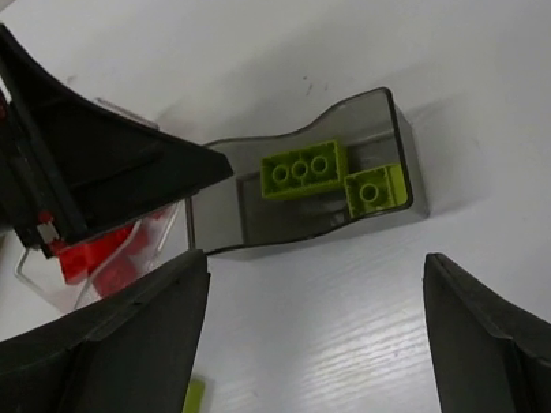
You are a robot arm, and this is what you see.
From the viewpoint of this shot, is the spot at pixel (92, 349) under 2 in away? no
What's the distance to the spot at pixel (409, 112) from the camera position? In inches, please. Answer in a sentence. The distance between the lens and the spot at pixel (409, 112) is 15.2 in.
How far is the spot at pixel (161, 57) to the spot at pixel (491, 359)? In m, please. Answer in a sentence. The distance separating the spot at pixel (161, 57) and the spot at pixel (491, 359) is roughly 0.483 m.
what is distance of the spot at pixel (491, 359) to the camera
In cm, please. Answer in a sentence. Along the camera's viewing axis, the spot at pixel (491, 359) is 8.1 cm out.
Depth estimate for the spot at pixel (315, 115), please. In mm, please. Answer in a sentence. The range from the camera to the spot at pixel (315, 115) is 423 mm.
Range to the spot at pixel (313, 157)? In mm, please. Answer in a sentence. Looking through the camera, the spot at pixel (313, 157) is about 397 mm away.
